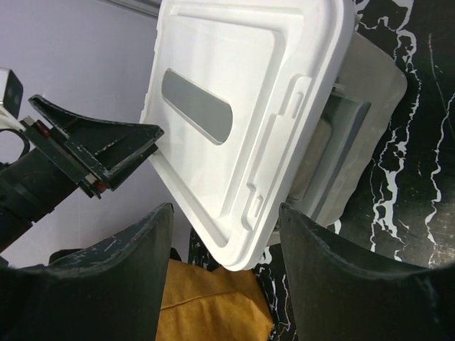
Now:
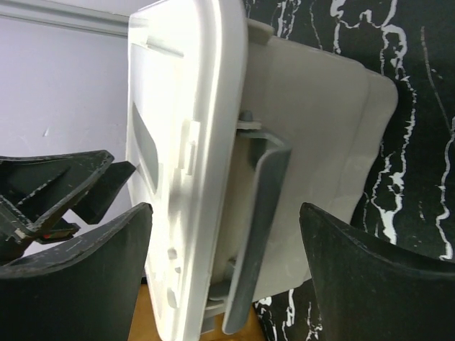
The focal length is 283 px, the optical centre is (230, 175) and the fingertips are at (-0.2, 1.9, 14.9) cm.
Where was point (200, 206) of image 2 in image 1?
[296, 143]
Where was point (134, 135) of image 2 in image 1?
[164, 102]
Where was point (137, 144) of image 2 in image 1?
[176, 109]
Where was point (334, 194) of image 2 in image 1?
[357, 155]
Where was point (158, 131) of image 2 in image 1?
[234, 89]
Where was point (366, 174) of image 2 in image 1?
[376, 144]
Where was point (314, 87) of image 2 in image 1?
[369, 67]
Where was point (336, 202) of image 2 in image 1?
[356, 163]
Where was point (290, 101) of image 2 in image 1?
[355, 74]
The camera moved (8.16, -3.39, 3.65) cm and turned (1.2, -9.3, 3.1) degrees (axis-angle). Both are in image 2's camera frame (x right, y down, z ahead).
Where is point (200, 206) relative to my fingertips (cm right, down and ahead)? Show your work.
Match in image 1: (296, 143)
Lens distortion: small
With the camera's turn undone = (296, 143) rotated by (-1.2, 9.3, -3.1) degrees = (345, 142)
Parallax in x = 345 - 200 = 145 px
Pixels from centre = 345 - 230 = 115 px
Depth = (focal length * move right - pixels from centre * move ahead) / parallax = (283 * 8.16 - 115 * 3.65) / 145 = (2309.28 - 419.75) / 145 = 1889.53 / 145 = 13.0 cm
Right of the camera = (x - centre x) * depth / focal length = (200 - 230) * 13.0 / 283 = -1.4 cm
Down from the camera = (y - centre y) * depth / focal length = (206 - 175) * 13.0 / 283 = 1.4 cm
Offset = (right, down, depth) - fingertips = (-1.4, 1.4, 13.0) - (-0.2, 1.9, 14.9) = (-1.2, -0.5, -1.9) cm
Would closing now pinch that exact spot? maybe
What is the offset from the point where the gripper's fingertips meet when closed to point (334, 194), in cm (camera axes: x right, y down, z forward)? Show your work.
Match in image 1: (357, 155)
Lens distortion: small
With the camera's turn undone = (357, 155) rotated by (-1.2, 9.3, -3.1) degrees = (416, 151)
Parallax in x = 416 - 334 = 82 px
Pixels from centre = 416 - 230 = 186 px
Depth = (focal length * move right - pixels from centre * move ahead) / parallax = (283 * 8.16 - 186 * 3.65) / 82 = (2309.28 - 678.9) / 82 = 1630.38 / 82 = 19.9 cm
Right of the camera = (x - centre x) * depth / focal length = (334 - 230) * 19.9 / 283 = 7.3 cm
Down from the camera = (y - centre y) * depth / focal length = (194 - 175) * 19.9 / 283 = 1.3 cm
Offset = (right, down, depth) - fingertips = (7.3, 1.3, 19.9) - (-0.2, 1.9, 14.9) = (7.5, -0.6, 5.0) cm
Would closing now pinch that exact spot? no
